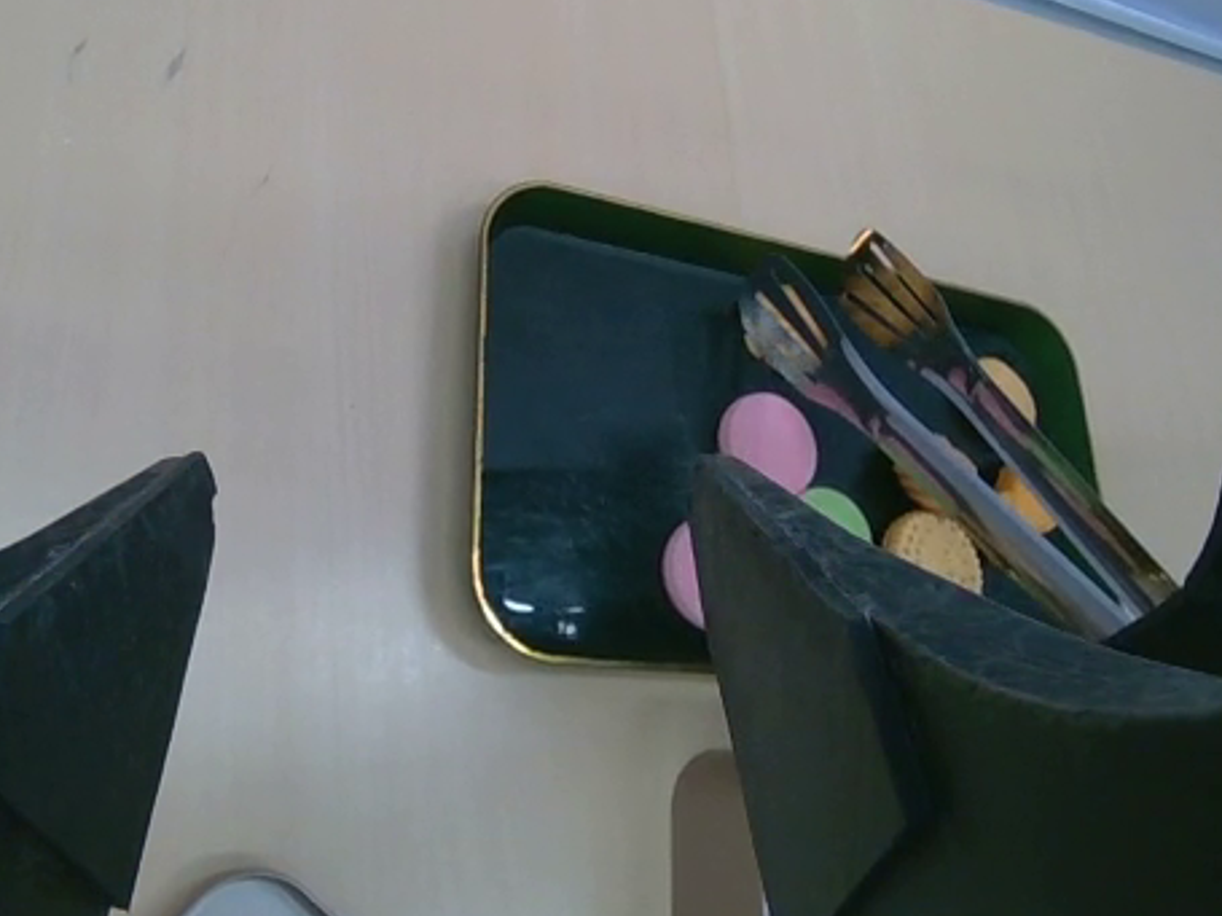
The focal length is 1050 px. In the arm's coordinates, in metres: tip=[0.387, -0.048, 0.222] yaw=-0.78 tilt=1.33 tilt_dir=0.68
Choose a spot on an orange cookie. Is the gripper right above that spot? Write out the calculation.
Orange cookie: pixel (933, 543)
Where the gripper would land: (212, 662)
Offset right in the image ≈ 0.287 m
Offset up in the image ≈ 0.059 m
Image right, in the arm's axes = (cos(yaw), sin(yaw)) = (cos(-0.78), sin(-0.78)) = (0.711, -0.703)
Image up, in the arm's axes = (-sin(yaw), cos(yaw)) = (0.703, 0.711)
Move = offset right × image right + offset up × image up = 0.287 × (0.711, -0.703) + 0.059 × (0.703, 0.711) = (0.246, -0.160) m
Target = tip + move = (0.387, -0.048) + (0.246, -0.160) = (0.633, -0.208) m
Length of the move = √(0.246² + (-0.160)²) = 0.293 m
Lined up (within 0.02 m)? 0.293 ≥ 0.02, so no
